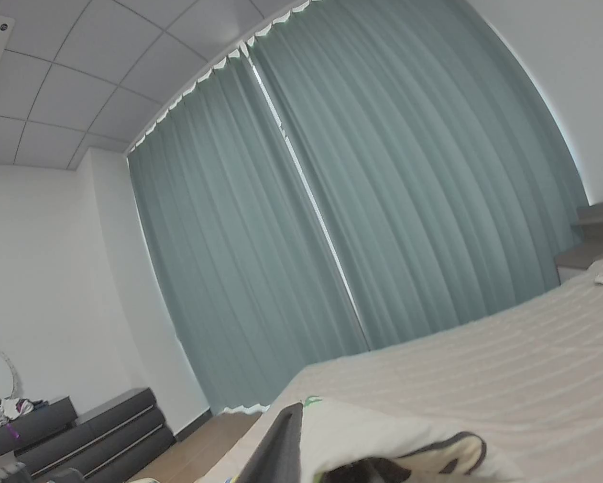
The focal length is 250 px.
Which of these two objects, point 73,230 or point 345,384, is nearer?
point 345,384

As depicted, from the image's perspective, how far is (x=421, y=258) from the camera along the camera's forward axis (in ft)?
4.38

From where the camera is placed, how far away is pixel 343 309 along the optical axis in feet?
4.88

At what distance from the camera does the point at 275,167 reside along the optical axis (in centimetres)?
167.0

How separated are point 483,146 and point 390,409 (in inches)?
56.88

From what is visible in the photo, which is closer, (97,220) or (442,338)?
(442,338)

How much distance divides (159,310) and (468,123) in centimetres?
274.7

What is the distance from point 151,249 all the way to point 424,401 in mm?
2459

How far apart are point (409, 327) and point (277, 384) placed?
42.38 inches

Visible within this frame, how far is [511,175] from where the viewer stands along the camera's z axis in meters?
1.15

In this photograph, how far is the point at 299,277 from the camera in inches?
63.28

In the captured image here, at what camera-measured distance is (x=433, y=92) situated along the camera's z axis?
4.260 ft

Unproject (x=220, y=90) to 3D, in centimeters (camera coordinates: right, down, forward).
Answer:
(-66.1, -127.0, 188.1)

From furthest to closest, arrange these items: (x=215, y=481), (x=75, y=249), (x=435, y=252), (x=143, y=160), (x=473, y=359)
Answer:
(x=143, y=160)
(x=75, y=249)
(x=435, y=252)
(x=473, y=359)
(x=215, y=481)

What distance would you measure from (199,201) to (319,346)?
1.47 meters

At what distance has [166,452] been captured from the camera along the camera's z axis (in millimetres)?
1373

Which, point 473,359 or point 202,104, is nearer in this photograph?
point 473,359

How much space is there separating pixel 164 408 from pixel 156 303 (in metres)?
0.94

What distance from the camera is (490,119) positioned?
3.879 feet

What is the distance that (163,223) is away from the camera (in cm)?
212.0

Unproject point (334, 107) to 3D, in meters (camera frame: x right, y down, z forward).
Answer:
(0.211, -0.872, 1.528)

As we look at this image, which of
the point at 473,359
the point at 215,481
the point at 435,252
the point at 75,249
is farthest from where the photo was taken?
the point at 75,249

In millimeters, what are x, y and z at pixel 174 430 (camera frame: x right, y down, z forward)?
(-1083, 1543, 1561)
